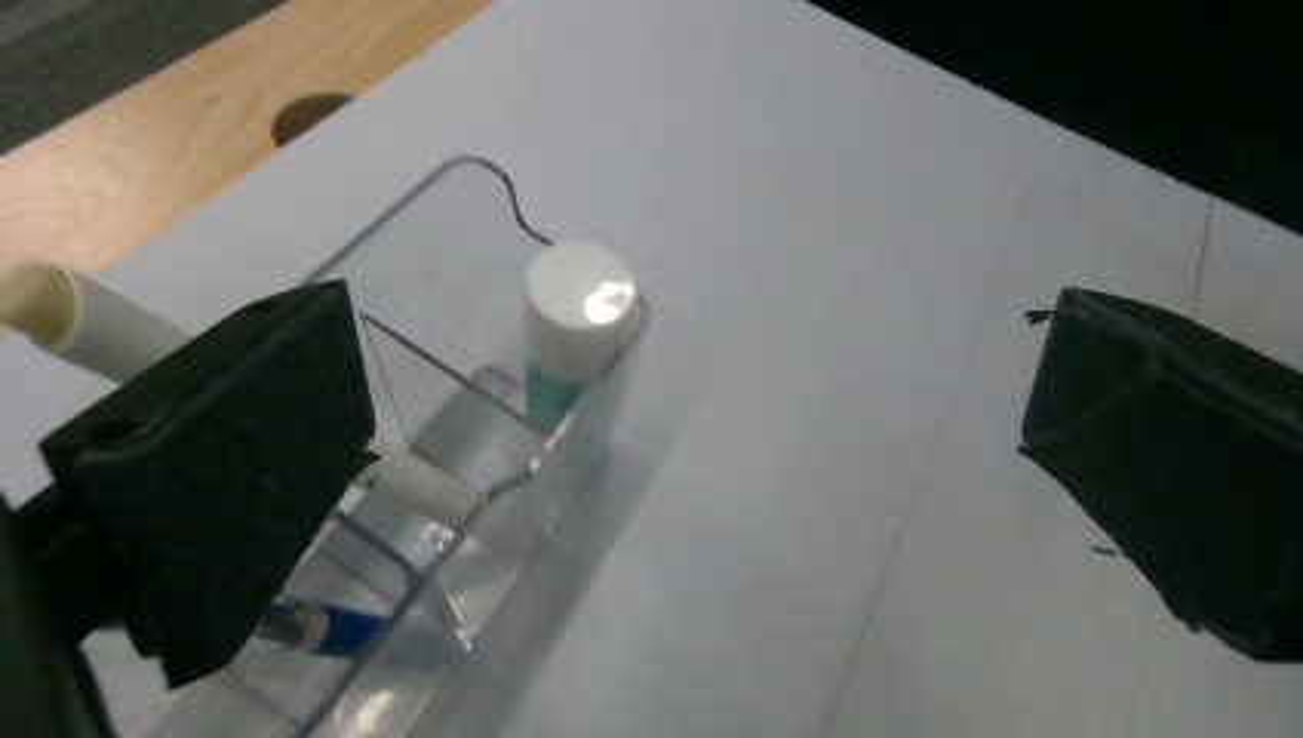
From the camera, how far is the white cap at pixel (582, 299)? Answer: 156 mm
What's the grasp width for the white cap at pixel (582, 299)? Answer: 24 mm
